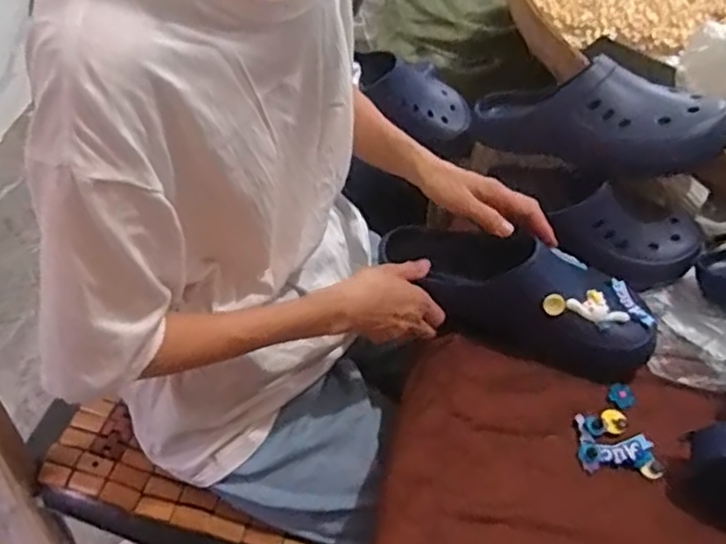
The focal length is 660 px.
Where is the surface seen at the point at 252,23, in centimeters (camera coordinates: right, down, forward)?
(-7.9, -17.9, 47.4)

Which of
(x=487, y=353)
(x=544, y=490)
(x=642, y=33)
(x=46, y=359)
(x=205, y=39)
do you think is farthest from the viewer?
(x=642, y=33)

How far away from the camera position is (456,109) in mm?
936

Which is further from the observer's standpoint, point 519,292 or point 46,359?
point 519,292

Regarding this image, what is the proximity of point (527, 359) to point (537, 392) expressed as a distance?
0.131ft

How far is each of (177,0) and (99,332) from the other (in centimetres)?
24.3

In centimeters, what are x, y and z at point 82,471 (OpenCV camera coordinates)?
(-32.9, 23.5, 76.9)

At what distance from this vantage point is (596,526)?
0.589m

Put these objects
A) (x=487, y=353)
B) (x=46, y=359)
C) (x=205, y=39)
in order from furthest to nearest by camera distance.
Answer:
(x=487, y=353)
(x=46, y=359)
(x=205, y=39)

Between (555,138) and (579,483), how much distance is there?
1.260ft

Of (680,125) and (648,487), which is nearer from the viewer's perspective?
(648,487)

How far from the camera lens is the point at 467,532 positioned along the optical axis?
581mm

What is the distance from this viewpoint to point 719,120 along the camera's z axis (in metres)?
0.705

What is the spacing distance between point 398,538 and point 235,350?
0.722 ft

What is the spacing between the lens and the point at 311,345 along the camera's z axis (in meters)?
0.742

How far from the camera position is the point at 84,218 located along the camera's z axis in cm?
42.3

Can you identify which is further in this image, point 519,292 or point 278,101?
point 519,292

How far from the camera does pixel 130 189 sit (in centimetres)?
44.0

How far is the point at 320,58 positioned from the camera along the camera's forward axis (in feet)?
1.833

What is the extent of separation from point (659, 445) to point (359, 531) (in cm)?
31.8

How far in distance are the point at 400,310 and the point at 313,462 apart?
204 mm

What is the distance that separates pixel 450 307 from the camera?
2.257 ft

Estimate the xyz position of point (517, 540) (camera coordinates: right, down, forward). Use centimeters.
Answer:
(13.4, 23.3, 58.0)
